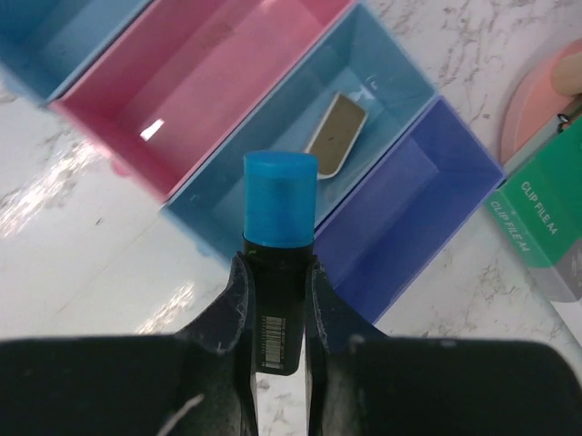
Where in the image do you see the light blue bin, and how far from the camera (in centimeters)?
(382, 64), 23.9 centimeters

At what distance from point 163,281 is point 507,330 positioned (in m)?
0.321

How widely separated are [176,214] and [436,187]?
20.7cm

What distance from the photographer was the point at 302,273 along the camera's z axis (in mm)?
127

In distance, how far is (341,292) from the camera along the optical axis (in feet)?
0.972

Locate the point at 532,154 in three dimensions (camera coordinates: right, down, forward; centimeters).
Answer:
(18.3, -4.8, 26.5)

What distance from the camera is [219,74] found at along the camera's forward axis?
259mm

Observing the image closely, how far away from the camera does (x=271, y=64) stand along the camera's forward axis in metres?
0.263

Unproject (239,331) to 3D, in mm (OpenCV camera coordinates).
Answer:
(-11, 24, 77)

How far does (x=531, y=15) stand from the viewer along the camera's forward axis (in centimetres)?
29.7

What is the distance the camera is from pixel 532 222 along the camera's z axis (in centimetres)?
27.2

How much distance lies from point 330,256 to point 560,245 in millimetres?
183

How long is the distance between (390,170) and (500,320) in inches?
7.34

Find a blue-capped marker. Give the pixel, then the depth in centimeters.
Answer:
(280, 204), 12.2 centimeters

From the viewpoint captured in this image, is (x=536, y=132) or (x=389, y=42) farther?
(x=536, y=132)

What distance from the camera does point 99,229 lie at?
10.30 inches

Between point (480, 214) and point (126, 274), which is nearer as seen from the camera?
point (126, 274)

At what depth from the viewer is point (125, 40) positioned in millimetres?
187

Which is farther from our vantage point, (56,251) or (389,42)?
(56,251)
